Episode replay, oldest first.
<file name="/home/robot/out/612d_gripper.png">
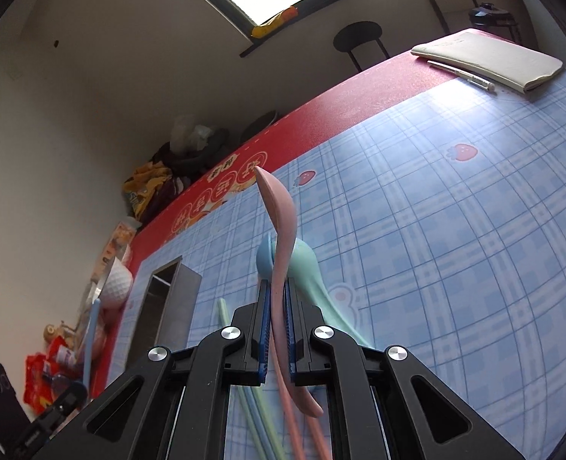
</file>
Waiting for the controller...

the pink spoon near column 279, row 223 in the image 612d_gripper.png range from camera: 4.8 inches
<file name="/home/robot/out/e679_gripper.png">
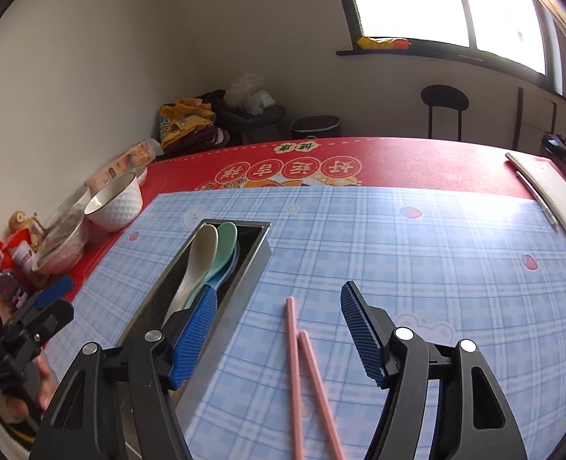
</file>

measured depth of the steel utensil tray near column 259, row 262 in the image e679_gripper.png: 9.4 inches
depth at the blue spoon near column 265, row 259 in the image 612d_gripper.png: 7.1 inches
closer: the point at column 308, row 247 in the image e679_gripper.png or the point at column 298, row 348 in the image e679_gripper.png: the point at column 298, row 348 in the image e679_gripper.png
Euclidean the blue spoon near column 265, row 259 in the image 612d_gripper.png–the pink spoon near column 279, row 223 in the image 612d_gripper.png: 2.6 inches
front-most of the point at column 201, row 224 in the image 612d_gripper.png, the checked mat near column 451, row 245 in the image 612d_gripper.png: the checked mat near column 451, row 245 in the image 612d_gripper.png
